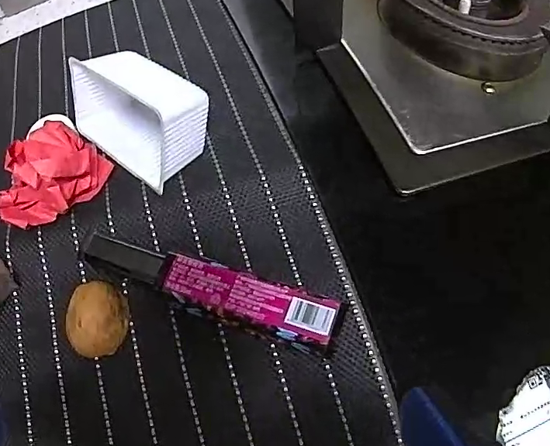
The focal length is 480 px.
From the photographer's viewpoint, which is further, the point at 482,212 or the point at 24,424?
the point at 482,212

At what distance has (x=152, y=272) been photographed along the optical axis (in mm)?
206

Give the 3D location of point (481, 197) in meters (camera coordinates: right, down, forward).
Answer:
(0.108, -0.014, 0.231)

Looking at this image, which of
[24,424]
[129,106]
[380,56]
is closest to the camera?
[24,424]

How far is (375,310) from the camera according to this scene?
208mm

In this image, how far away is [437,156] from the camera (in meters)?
0.239

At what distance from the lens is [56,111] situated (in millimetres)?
286

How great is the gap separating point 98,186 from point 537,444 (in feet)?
0.830

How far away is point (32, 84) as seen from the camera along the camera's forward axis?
0.303 m

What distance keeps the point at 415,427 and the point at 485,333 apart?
0.115 m

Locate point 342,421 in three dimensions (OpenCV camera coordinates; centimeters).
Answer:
(3.1, 8.3, 18.9)

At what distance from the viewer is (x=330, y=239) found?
0.752ft

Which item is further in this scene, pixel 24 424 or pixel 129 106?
pixel 129 106

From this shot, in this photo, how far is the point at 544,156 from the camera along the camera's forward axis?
241 mm

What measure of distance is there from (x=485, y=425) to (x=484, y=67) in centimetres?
19.7

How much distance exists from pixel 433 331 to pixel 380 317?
1.00 inches

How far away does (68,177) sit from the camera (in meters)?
0.224

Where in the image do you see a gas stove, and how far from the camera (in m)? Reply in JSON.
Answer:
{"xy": [463, 19], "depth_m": 0.247}
